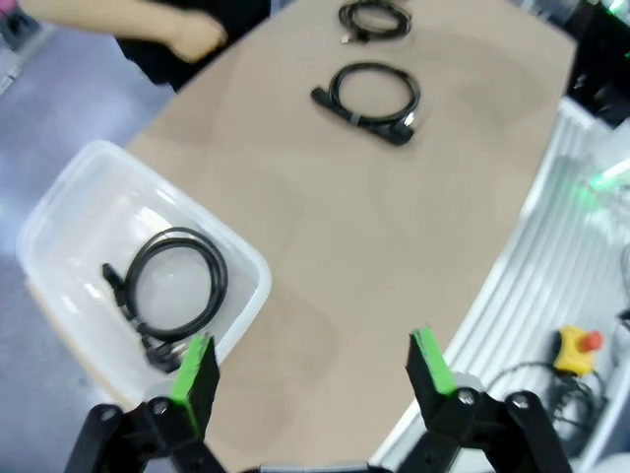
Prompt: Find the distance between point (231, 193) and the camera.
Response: 51.4 cm.

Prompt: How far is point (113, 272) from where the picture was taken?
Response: 42.8 cm.

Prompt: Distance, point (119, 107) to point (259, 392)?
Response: 189.2 cm.

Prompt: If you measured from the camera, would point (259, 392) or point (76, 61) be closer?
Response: Point (259, 392).

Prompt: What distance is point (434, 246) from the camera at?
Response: 48.2 cm.

